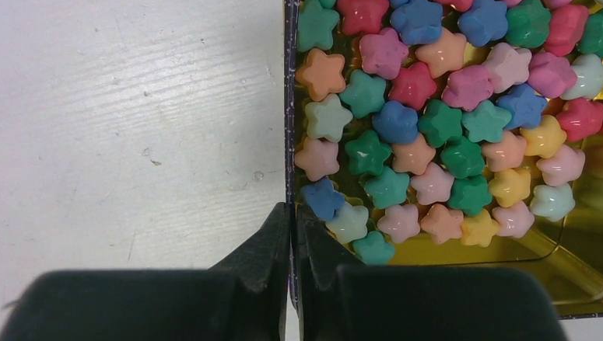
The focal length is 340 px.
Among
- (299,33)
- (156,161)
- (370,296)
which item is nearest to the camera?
(370,296)

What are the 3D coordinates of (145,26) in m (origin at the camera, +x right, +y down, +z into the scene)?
(-0.077, -0.071, 0.163)

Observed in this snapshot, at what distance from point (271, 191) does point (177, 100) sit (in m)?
0.071

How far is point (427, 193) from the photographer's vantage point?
0.180 meters

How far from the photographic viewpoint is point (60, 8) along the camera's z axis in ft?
0.517

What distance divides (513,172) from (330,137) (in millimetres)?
102

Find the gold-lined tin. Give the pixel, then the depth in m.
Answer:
[594,254], 0.190 m

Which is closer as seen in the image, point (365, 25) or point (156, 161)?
point (365, 25)

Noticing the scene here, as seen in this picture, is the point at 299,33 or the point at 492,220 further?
the point at 492,220

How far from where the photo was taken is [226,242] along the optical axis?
202 mm

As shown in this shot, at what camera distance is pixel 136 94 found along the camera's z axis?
17.2 cm

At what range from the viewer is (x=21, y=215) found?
0.186 m

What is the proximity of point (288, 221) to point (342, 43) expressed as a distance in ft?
0.318

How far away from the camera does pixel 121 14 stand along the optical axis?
16.1 cm

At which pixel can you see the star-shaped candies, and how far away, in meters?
(440, 124), 0.167 meters

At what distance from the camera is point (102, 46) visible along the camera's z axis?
0.164 m

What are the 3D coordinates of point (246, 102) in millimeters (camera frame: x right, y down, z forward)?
(-29, -36, 179)

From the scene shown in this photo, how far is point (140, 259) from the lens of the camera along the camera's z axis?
0.658ft

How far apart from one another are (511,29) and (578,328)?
0.227 meters
